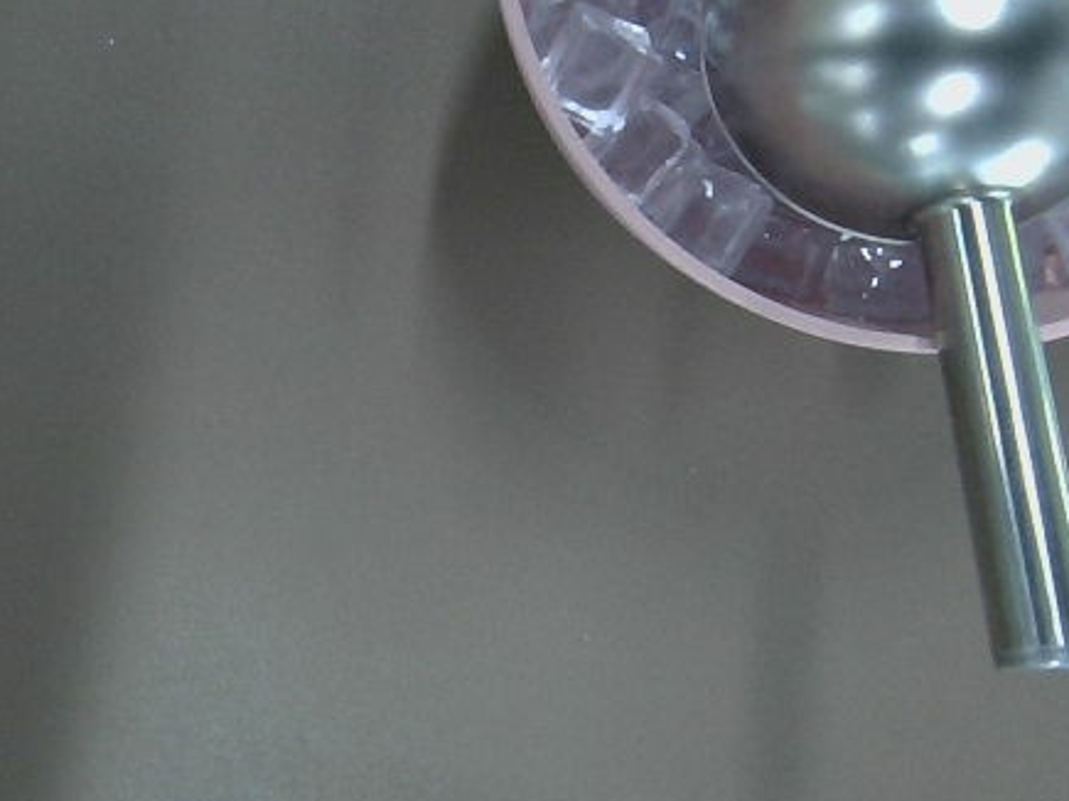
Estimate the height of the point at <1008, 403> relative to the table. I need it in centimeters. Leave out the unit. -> 11.4
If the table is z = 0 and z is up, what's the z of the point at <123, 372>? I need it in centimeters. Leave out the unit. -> 0.0
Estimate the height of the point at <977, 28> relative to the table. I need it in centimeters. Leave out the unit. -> 10.4
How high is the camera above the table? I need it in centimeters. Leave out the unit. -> 33.6
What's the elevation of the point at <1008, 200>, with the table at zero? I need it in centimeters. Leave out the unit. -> 10.2
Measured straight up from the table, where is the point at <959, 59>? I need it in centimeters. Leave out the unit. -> 10.3
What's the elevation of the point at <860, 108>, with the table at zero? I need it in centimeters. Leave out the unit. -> 9.4
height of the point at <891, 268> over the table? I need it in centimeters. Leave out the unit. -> 7.9
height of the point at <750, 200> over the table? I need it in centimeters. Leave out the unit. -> 7.2
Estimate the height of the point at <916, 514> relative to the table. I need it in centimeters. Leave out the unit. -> 0.0
